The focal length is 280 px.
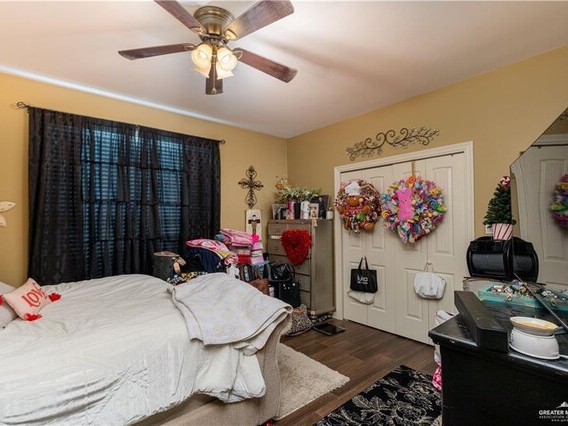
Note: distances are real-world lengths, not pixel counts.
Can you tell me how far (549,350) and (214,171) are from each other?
10.5ft

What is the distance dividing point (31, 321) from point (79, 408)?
2.21 feet

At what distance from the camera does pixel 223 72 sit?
5.67ft

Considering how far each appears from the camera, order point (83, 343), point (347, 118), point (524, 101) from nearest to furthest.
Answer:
point (83, 343), point (524, 101), point (347, 118)

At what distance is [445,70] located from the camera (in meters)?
2.43

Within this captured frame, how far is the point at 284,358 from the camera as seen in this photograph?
8.23ft

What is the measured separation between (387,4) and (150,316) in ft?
7.40

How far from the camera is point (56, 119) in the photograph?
2477 millimetres

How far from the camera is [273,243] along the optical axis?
3886 millimetres

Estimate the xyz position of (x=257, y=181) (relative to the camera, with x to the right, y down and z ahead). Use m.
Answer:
(-0.39, -0.45, 3.96)

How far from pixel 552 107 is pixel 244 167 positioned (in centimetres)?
309

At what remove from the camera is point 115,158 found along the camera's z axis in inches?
109

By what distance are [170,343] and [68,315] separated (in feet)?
2.28

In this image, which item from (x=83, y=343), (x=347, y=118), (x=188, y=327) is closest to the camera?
(x=83, y=343)

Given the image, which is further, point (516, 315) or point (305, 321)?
point (305, 321)

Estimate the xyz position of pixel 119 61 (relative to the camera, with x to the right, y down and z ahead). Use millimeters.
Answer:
(-1321, -1214, 2186)

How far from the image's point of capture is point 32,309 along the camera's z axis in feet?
5.12

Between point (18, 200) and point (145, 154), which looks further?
point (145, 154)

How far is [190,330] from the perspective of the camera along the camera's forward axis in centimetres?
149

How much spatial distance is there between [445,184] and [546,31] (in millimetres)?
1277

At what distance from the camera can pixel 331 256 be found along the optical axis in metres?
3.72

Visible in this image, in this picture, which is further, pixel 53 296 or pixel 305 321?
pixel 305 321

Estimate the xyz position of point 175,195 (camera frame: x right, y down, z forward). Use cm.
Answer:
(-125, -20, 314)
